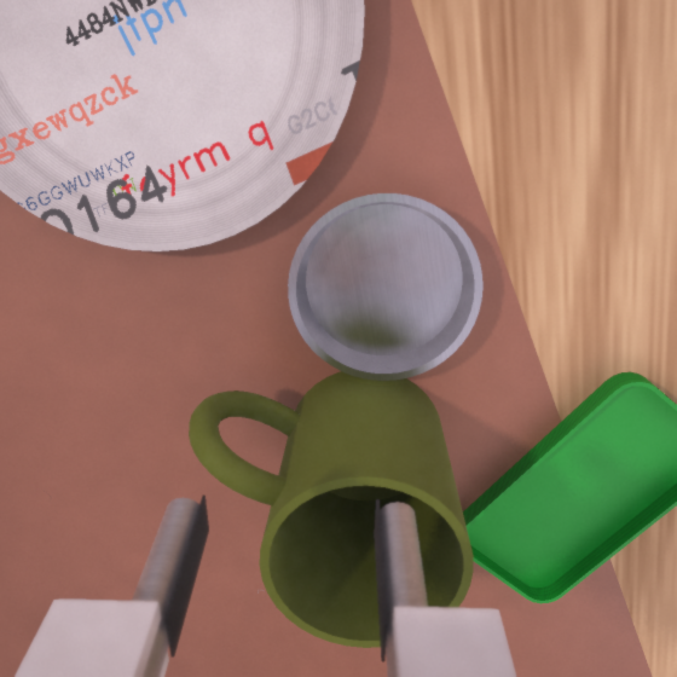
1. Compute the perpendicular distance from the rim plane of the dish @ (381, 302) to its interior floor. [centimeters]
Approx. 1.2 centimeters
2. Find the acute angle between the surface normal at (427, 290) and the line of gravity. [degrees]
Approx. 0 deg
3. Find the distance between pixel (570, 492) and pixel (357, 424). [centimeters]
Approx. 11.9 centimeters
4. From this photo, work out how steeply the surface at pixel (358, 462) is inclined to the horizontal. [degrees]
Approx. 90 deg
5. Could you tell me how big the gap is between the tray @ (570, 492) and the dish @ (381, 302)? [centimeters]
Approx. 6.2 centimeters
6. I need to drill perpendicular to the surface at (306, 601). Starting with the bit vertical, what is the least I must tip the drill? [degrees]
Approx. 90 deg
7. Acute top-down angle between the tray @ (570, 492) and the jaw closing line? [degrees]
Approx. 52 deg
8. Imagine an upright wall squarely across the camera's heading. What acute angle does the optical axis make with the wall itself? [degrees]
Approx. 21 deg
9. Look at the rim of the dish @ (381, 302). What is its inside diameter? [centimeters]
Approx. 6.6 centimeters
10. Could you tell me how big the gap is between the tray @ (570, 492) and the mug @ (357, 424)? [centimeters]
Approx. 2.5 centimeters
